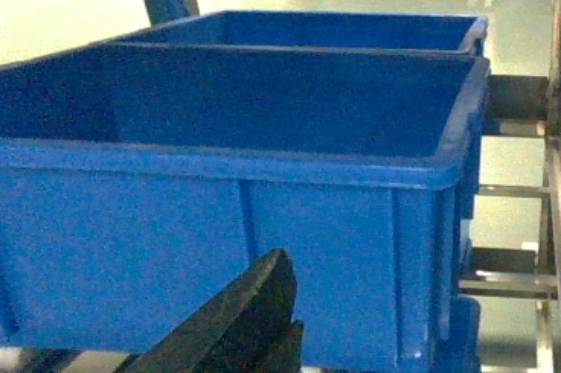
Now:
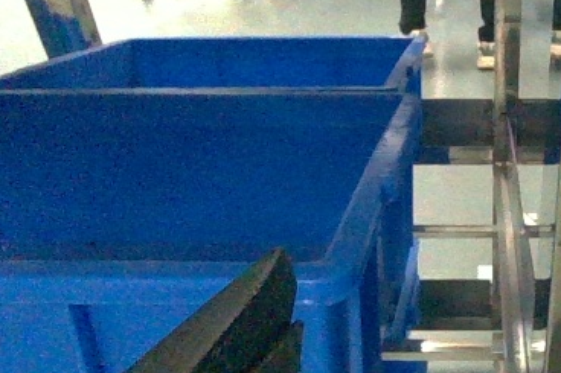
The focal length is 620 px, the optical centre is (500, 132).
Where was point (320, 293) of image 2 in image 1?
[430, 178]
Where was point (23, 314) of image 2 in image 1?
[205, 187]
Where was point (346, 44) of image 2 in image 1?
[416, 21]
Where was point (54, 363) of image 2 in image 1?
[222, 229]
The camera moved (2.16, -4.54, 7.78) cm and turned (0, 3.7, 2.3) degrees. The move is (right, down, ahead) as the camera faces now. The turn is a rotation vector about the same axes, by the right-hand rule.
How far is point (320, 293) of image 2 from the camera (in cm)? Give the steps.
Same point in image 1: (430, 178)
Lens distortion: small
Corrected for the turn = (430, 178) rotated by (0, -3.7, -2.3) degrees = (391, 182)
Parallax in y = 182 - 293 = -111 px
Pixels from centre = 182 - 132 = 50 px
Depth = (focal length * move down - pixels from centre * move ahead) / parallax = (620 * (-4.54) - 50 * 7.78) / (-111) = (-2814.8 - 389) / (-111) = -3203.8 / (-111) = 28.9 cm
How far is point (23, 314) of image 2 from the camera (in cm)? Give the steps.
Same point in image 1: (205, 187)
Lens distortion: small
Corrected for the turn = (205, 187) rotated by (0, -3.7, -2.3) degrees = (157, 202)
Parallax in x = 157 - 23 = 134 px
Pixels from centre = 157 - 500 = -343 px
Depth = (focal length * move right - pixels from centre * move ahead) / parallax = (620 * 2.16 - (-343) * 7.78) / 134 = (1339.2 - (-2668.54)) / 134 = 4007.74 / 134 = 29.9 cm
